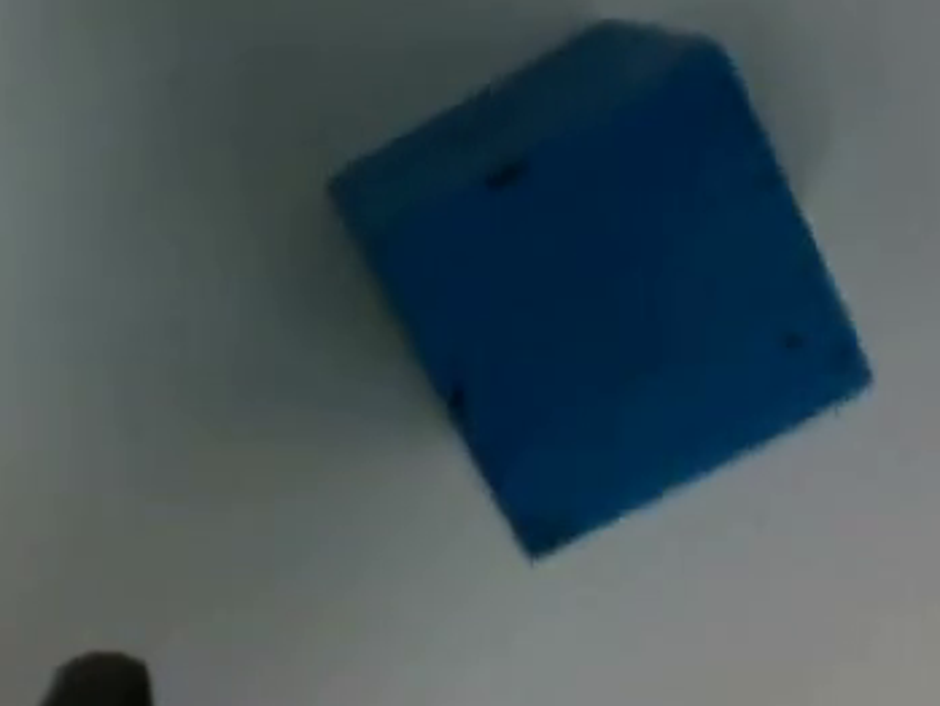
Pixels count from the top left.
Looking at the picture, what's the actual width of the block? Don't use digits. Five centimetres.
